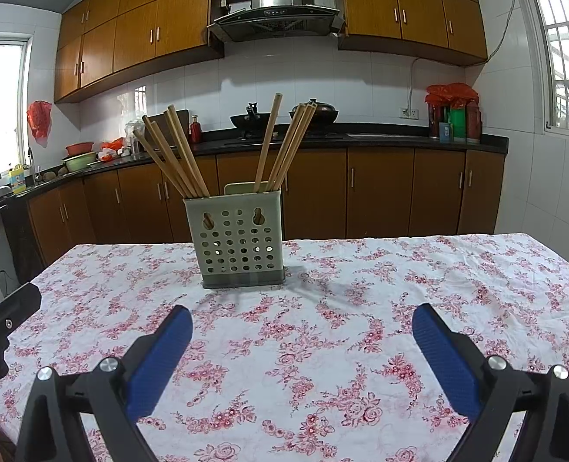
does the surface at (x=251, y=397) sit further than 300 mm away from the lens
No
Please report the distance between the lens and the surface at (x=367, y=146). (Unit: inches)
56.2 in
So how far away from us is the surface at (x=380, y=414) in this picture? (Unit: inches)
7.3 in
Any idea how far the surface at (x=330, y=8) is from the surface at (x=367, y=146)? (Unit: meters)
0.946 m
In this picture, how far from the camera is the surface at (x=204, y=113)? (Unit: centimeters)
193.5 cm
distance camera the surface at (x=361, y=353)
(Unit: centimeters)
25.9 cm
